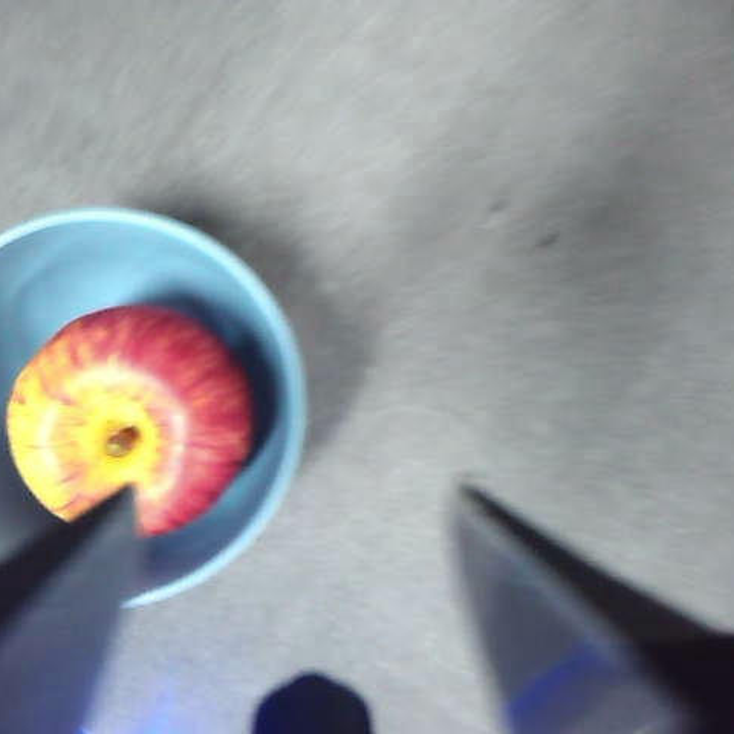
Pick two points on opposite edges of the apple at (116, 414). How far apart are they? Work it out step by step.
Actual span ≈ 7.4 cm
Opposite edges: (9, 396), (253, 438)
Span in pixels = sqrt((253 - 9)^2 + (438 - 396)^2) = 248 px
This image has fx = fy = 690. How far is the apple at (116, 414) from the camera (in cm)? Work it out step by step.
Distance from the camera = focal length * actual span / span in pixels = 690 * 7.4 / 248 = 20.6 cm
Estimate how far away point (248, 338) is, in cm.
24.7
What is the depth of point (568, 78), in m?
0.273
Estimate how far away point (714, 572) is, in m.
0.281
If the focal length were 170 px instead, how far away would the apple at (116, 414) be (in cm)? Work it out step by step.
Distance from the camera = focal length * actual span / span in pixels = 170 * 7.4 / 248 = 5.1 cm
